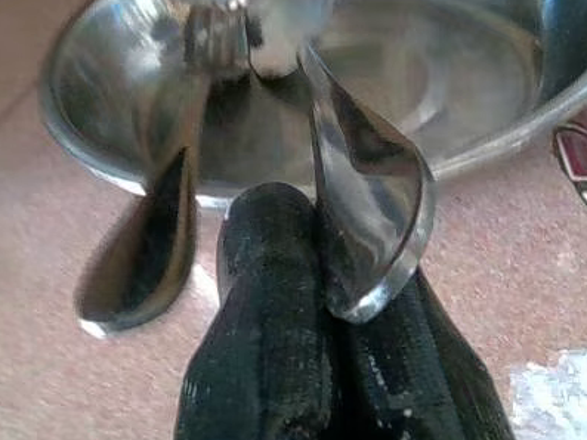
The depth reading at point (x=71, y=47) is 18.1 cm.
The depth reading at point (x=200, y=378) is 6.2 cm.
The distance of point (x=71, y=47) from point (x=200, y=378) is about 15.1 cm.
